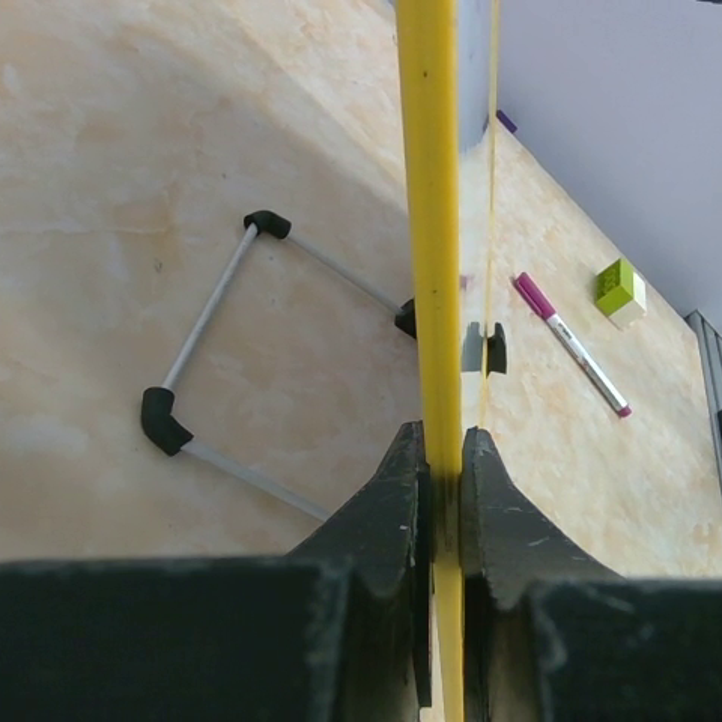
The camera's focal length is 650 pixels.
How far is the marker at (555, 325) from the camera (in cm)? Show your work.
Real span ≈ 14.3 cm
Edge pixels: (517, 276), (627, 416)
Span in the image = sqrt((627 - 517)^2 + (416 - 276)^2) = 178 px
Distance = focal length * real span / span in the image = 650 * 14.3 / 178 = 52.2 cm
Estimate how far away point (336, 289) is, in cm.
35.6
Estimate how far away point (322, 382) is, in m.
0.31
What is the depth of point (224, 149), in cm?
35.6
